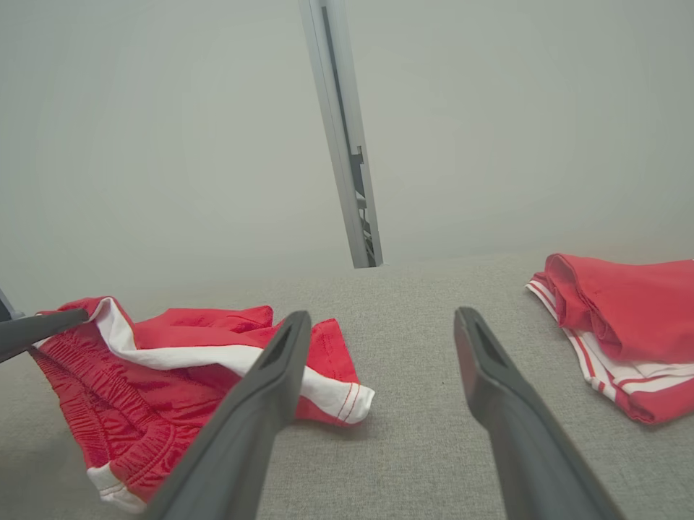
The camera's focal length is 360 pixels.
**Camera distance of pixel [225, 71]? No need to be exact. Write numbers in words.**
twenty-seven inches

**Camera distance of pixel [637, 214]? No need to be exact. Write numbers in words.**
twenty-seven inches

**Camera distance of pixel [281, 156]? No need to be exact. Write numbers in words.**
twenty-nine inches

**Camera distance of pixel [187, 227]? No need to be exact. Write numbers in words.**
thirty-three inches

**Camera distance of pixel [339, 348]? No need to be exact. Write numbers in words.**
twelve inches

**Camera distance of pixel [152, 200]? No need to be exact. Write numbers in words.**
thirty-two inches

**What depth would a depth sensor at the camera report for pixel [502, 233]? No need to be exact. Write numbers in words.**
thirty inches

**How far off is pixel [502, 233] from pixel [637, 214]? No need to be exact. Write numbers in words.**
eleven inches

